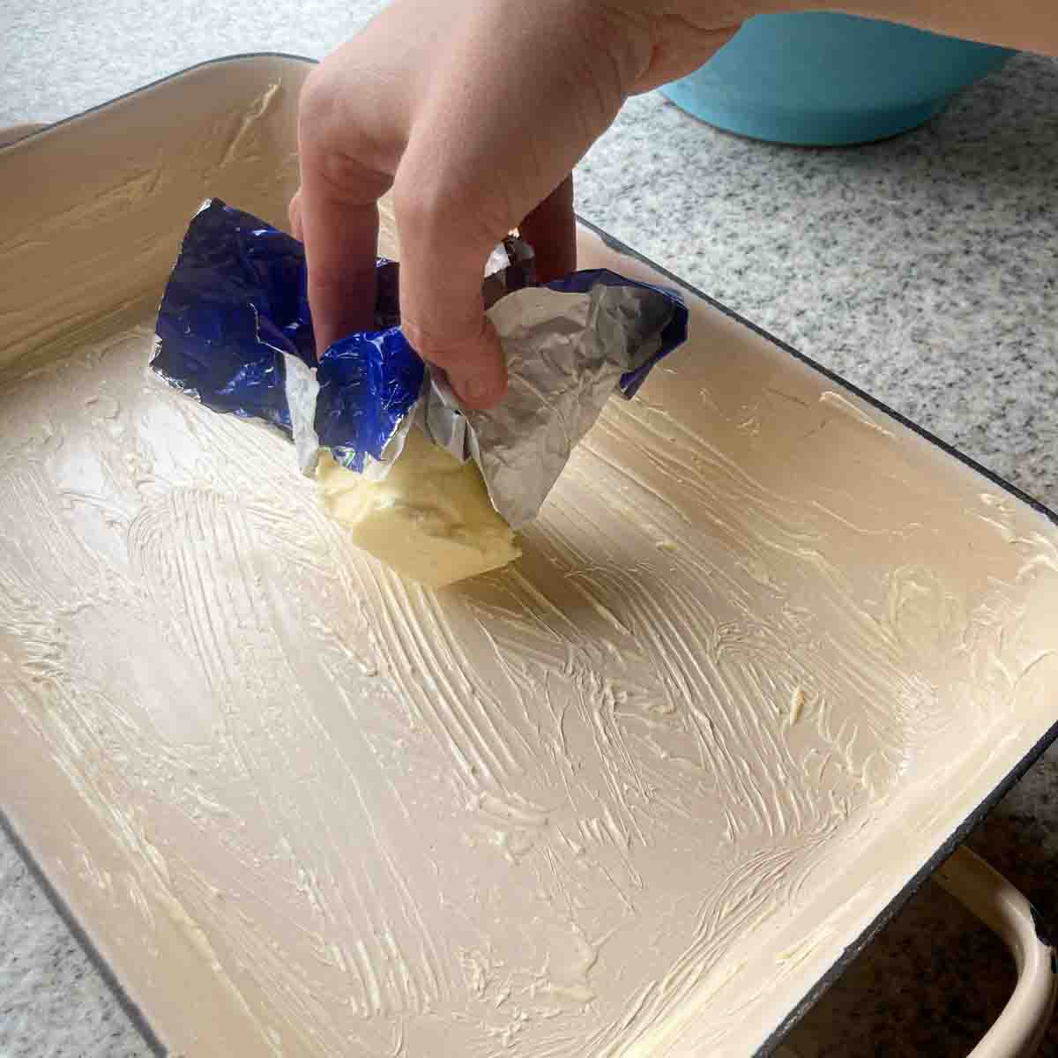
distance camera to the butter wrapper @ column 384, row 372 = 0.510 metres
